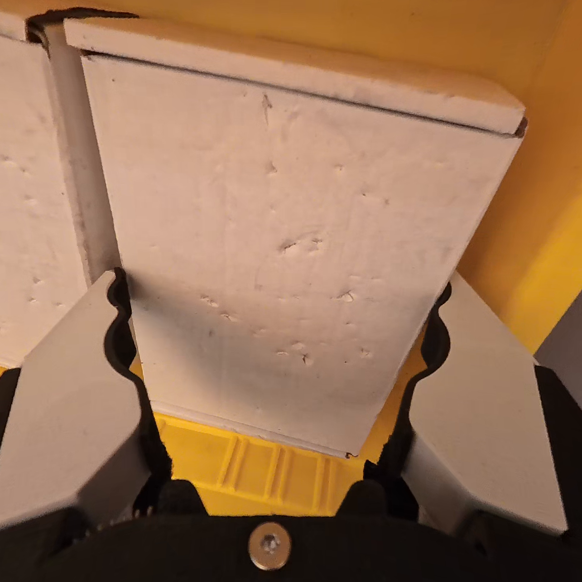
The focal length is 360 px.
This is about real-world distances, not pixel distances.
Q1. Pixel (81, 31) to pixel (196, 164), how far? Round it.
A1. ~4 centimetres.

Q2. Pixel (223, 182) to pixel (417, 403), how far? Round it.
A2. ~7 centimetres.

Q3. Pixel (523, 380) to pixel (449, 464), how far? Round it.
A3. ~3 centimetres.

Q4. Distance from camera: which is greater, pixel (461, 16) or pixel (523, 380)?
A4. Pixel (461, 16).

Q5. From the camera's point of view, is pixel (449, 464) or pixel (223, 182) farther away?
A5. Pixel (223, 182).

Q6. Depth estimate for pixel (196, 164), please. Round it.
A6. ~10 centimetres.

